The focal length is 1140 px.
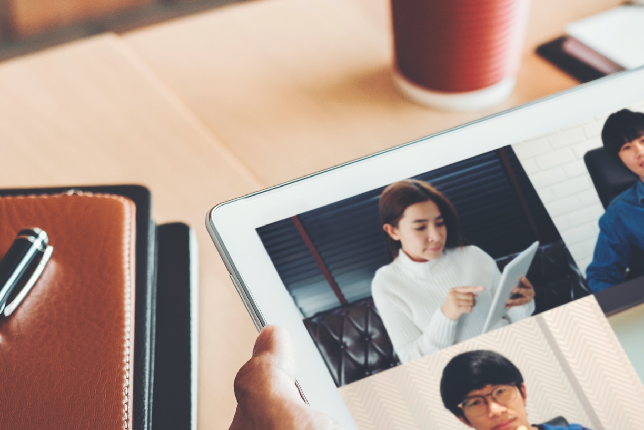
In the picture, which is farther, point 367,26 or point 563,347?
point 367,26

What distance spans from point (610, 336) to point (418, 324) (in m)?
0.11

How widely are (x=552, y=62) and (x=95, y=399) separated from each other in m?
0.51

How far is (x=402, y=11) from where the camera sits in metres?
0.86

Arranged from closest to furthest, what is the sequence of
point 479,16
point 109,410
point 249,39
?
point 109,410
point 479,16
point 249,39

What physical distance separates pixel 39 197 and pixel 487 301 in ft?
0.91

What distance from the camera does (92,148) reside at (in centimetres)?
87

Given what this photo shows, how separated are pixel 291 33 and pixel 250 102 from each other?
0.10 meters

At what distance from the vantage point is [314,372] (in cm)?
59

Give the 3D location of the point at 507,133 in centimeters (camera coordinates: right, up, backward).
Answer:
(11, 5, -67)

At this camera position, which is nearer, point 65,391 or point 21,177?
point 65,391

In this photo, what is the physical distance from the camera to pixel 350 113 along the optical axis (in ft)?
2.95

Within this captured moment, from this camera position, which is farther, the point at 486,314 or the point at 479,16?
the point at 479,16

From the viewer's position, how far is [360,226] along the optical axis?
0.63 m

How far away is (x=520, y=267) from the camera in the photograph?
0.62 meters

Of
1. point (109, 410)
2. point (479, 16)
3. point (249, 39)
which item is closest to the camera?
point (109, 410)

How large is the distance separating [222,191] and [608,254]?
1.01 ft

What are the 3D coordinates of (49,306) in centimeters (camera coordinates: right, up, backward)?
(-15, -5, -64)

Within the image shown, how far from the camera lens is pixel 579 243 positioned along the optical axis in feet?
2.07

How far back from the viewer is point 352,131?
882 millimetres

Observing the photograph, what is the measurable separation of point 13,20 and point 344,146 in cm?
88

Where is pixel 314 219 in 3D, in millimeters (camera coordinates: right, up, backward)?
(-3, -3, -633)

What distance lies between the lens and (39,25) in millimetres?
1639
